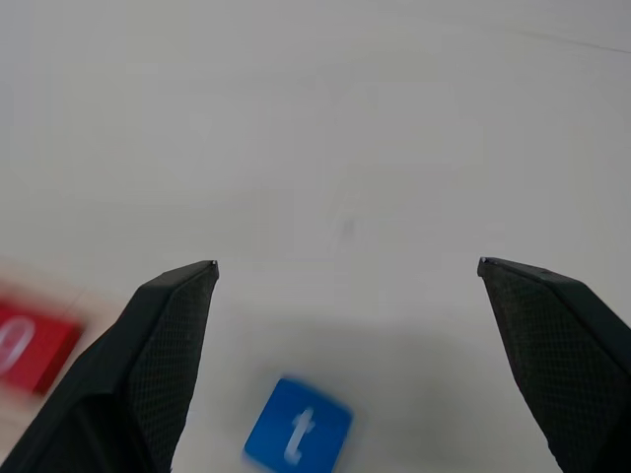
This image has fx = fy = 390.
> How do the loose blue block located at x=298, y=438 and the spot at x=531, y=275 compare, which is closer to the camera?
the spot at x=531, y=275
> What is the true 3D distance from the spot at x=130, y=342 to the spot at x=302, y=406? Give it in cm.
approximately 9.6 cm
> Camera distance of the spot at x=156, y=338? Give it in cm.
approximately 6.5 cm
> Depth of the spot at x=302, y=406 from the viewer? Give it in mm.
approximately 143 mm
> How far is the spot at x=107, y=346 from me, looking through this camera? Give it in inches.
approximately 2.4 in
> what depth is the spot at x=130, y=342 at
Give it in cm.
approximately 6.2 cm
